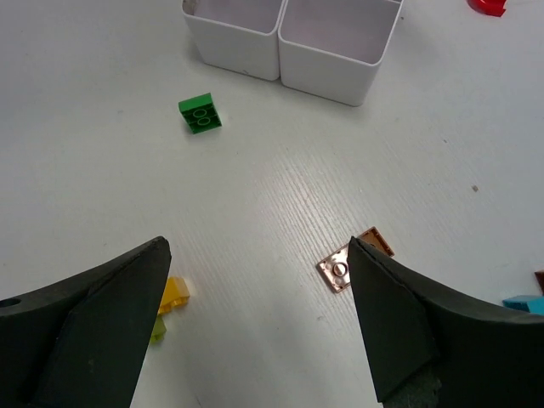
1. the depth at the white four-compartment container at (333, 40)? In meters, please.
About 0.329 m from the camera.
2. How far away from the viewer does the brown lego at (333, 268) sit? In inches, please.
11.9 in, roughly.
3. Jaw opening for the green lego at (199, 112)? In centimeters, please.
Looks like 3.1 cm.
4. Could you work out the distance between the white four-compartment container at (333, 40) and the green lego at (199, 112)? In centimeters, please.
About 15.1 cm.
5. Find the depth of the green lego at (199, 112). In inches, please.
Maybe 12.7 in.
